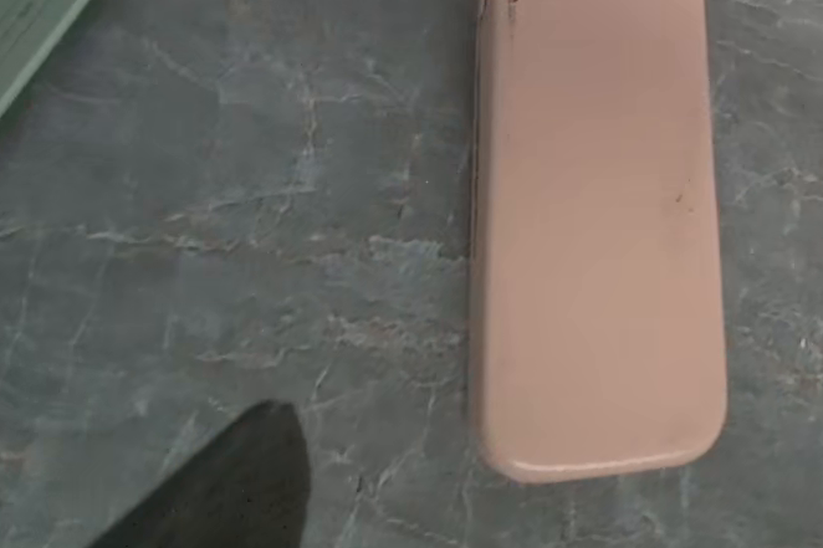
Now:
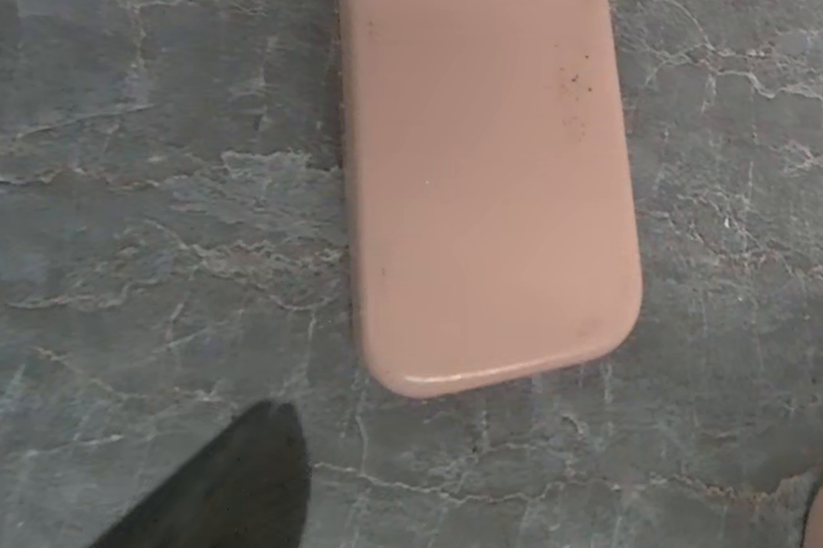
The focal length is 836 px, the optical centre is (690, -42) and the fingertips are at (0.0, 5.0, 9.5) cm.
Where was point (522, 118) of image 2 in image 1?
[629, 227]
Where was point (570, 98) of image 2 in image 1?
[672, 214]
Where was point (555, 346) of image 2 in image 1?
[647, 448]
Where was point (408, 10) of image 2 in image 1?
[537, 120]
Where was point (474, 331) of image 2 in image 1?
[575, 423]
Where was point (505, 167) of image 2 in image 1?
[612, 274]
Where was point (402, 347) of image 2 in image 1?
[512, 431]
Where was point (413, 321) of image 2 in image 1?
[522, 408]
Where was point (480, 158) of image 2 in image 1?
[591, 264]
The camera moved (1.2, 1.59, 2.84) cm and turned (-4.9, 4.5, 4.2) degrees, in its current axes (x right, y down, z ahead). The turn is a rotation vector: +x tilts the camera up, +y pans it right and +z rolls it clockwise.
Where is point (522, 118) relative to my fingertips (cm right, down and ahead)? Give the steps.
In image 1: (629, 227)
Lens distortion: small
Corrected for the turn = (629, 227) rotated by (4.9, -4.5, -4.2) degrees = (582, 158)
Disparity in x = 582 - 522 = 60 px
Pixels from centre = 582 - 690 = -108 px
Depth = (focal length * move right - pixels from centre * move ahead) / disparity = (836 * 1.2 - (-108) * 2.84) / 60 = (1003.2 - (-306.72)) / 60 = 1309.92 / 60 = 21.8 cm
Right of the camera: about -4.4 cm
Down from the camera: about 3.9 cm
Offset = (right, down, depth) - fingertips = (-4.4, 3.9, 21.8) - (0.0, 5.0, 9.5) = (-4.4, -1.1, 12.3) cm
Between the fingers? no
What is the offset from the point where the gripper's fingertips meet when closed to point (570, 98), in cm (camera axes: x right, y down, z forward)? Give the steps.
In image 1: (672, 214)
Lens distortion: small
Corrected for the turn = (672, 214) rotated by (4.9, -4.5, -4.2) degrees = (623, 141)
Disparity in x = 623 - 570 = 53 px
Pixels from centre = 623 - 690 = -67 px
Depth = (focal length * move right - pixels from centre * move ahead) / disparity = (836 * 1.2 - (-67) * 2.84) / 53 = (1003.2 - (-190.28)) / 53 = 1193.48 / 53 = 22.5 cm
Right of the camera: about -3.3 cm
Down from the camera: about 3.5 cm
Offset = (right, down, depth) - fingertips = (-3.3, 3.5, 22.5) - (0.0, 5.0, 9.5) = (-3.3, -1.5, 13.0) cm
Between the fingers? no
